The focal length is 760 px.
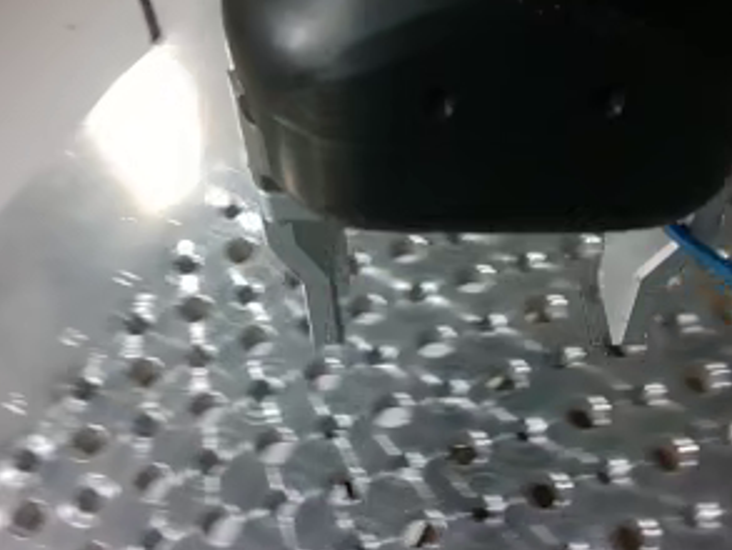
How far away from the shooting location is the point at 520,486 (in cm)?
16.6

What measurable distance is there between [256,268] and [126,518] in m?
0.069

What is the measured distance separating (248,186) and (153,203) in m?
0.027

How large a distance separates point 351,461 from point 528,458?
41mm

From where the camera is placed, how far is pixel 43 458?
0.188 meters

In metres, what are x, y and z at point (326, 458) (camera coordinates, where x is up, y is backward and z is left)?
(-0.043, -0.177, 0.009)

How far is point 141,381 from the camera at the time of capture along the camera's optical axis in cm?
19.4

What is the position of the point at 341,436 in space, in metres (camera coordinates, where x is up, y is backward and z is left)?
(-0.038, -0.179, 0.006)

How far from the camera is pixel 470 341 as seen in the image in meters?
0.185

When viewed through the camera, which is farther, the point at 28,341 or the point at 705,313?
the point at 28,341

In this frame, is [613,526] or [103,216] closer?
[613,526]

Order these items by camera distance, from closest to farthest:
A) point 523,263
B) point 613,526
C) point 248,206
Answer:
1. point 613,526
2. point 523,263
3. point 248,206

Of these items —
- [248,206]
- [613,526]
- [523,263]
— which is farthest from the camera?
[248,206]

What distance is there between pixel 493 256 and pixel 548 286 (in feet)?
0.054

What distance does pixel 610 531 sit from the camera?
15.9 cm

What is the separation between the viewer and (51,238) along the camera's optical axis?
0.221 metres

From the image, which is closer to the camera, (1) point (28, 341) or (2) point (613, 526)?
(2) point (613, 526)

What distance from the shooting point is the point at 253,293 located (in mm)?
202

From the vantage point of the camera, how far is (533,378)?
17.8 centimetres

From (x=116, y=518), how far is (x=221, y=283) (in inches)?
2.47

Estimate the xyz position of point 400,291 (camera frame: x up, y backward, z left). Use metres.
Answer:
(-0.004, -0.195, -0.009)

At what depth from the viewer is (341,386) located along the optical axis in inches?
7.29

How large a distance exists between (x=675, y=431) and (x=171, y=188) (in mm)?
150
